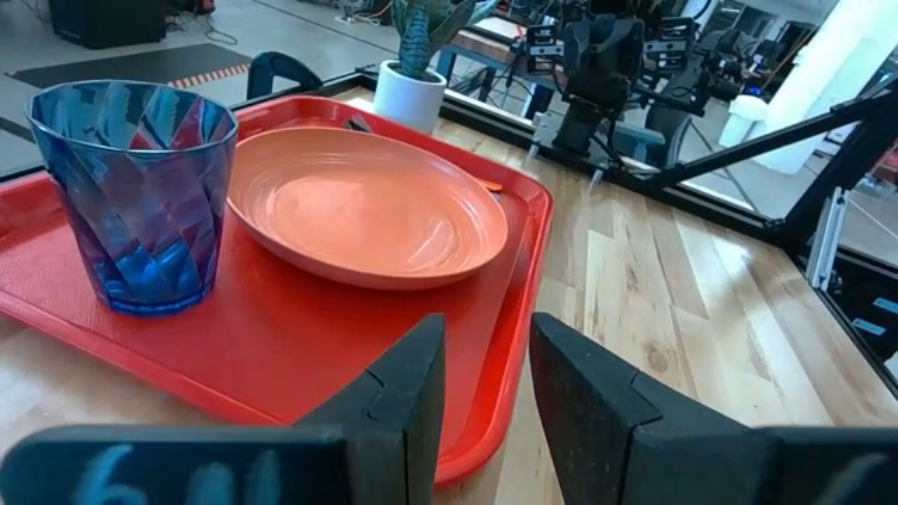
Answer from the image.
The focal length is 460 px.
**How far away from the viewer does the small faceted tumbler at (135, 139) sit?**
26.0 cm

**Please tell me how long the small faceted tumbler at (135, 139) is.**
12.4 cm

